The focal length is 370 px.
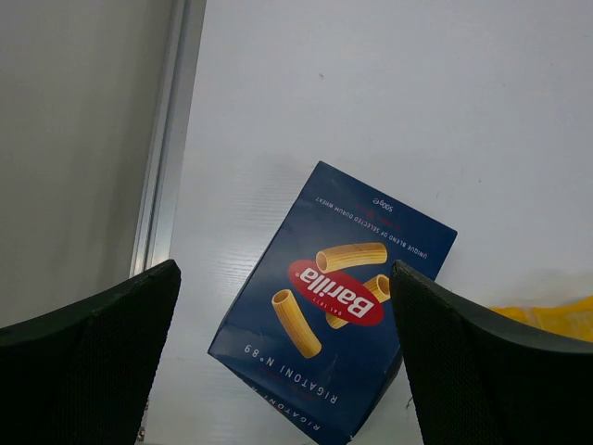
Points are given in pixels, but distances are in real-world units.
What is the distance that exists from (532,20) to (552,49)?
45mm

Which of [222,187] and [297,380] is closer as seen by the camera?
[297,380]

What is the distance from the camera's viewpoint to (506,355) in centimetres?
6.4

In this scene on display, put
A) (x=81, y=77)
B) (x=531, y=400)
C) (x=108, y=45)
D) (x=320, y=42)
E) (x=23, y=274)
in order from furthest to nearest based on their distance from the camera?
(x=320, y=42), (x=108, y=45), (x=81, y=77), (x=23, y=274), (x=531, y=400)

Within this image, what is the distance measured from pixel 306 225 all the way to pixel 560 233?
0.282 metres

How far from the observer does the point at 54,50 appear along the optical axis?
1.006 ft

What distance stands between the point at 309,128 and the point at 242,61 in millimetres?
121

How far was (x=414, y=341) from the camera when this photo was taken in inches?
4.53

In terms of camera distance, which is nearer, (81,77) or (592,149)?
(81,77)

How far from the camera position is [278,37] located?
448 mm

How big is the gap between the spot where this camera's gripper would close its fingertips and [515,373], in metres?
0.098

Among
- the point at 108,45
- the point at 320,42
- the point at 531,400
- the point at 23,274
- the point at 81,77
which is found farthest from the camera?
the point at 320,42

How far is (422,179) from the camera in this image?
403 mm

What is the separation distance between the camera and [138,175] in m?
0.418

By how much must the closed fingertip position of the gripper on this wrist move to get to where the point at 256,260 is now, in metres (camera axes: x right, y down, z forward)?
(-0.037, 0.021, 0.240)

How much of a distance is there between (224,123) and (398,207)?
22.8cm

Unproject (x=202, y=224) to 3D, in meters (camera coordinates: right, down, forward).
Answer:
(-0.103, -0.001, 0.401)

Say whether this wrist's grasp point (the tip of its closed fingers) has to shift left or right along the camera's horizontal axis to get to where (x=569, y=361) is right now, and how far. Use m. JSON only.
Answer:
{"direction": "right", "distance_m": 0.044}

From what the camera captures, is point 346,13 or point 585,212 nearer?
point 585,212

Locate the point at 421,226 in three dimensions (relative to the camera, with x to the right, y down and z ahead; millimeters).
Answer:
(108, 1, 314)

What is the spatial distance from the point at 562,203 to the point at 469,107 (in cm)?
14.7

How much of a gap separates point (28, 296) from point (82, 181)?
0.118 m

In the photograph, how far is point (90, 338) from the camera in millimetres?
86

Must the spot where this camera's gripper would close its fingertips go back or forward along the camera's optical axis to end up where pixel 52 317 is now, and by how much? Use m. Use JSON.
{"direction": "back", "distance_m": 0.061}

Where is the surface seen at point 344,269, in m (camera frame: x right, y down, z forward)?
(0.040, 0.037, 0.309)

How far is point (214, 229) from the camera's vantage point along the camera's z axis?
0.399 meters

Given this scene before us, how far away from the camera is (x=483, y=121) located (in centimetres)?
41.5
